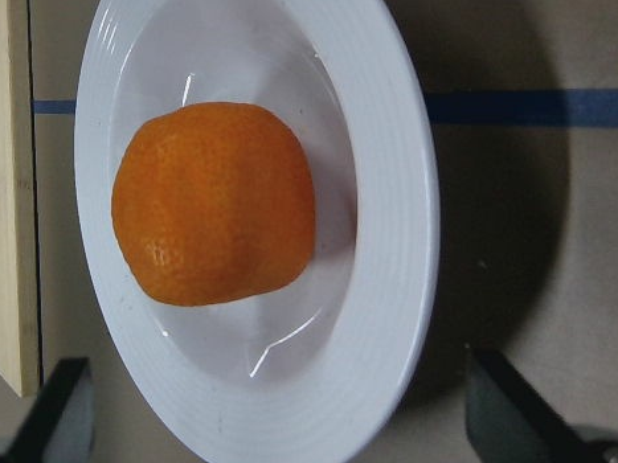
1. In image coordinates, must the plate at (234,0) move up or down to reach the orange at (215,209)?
Down.
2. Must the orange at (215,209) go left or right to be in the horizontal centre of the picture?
Right.
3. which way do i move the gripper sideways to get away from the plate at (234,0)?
Right.
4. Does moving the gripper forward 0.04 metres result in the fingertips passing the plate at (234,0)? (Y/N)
N.
